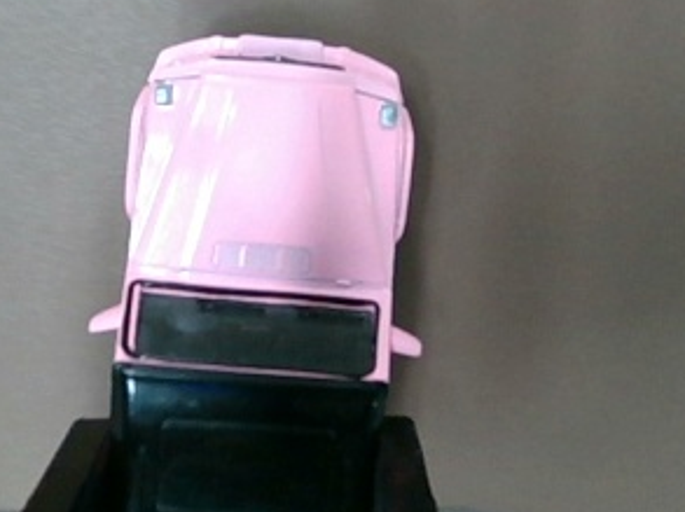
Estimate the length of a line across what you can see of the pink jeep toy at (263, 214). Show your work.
Real span ≈ 5.7 cm
Endpoints: (252, 370), (276, 39)
Span in the image = √((276 - 252)² + (370 - 39)²) = 332 px
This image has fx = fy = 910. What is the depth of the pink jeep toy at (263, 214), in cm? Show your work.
Depth = focal length × real span / span in the image = 910 × 5.7 / 332 = 15.6 cm
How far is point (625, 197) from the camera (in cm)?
19.4
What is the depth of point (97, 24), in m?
0.188
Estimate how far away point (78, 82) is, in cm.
19.0
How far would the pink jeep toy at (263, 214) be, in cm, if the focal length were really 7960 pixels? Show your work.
Depth = focal length × real span / span in the image = 7960 × 5.7 / 332 = 136.7 cm
